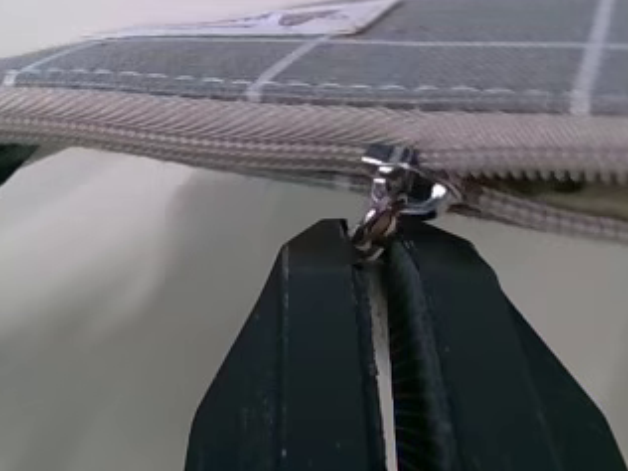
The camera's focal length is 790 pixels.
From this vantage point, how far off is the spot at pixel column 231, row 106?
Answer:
About 0.10 meters from the camera.
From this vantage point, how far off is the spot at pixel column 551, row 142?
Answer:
About 0.09 meters from the camera.
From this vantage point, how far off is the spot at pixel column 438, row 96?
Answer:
About 0.10 meters from the camera.
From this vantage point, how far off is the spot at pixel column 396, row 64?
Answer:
About 0.11 meters from the camera.
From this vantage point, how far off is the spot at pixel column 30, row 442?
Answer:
About 0.22 meters from the camera.
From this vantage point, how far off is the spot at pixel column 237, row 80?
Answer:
About 0.10 meters from the camera.
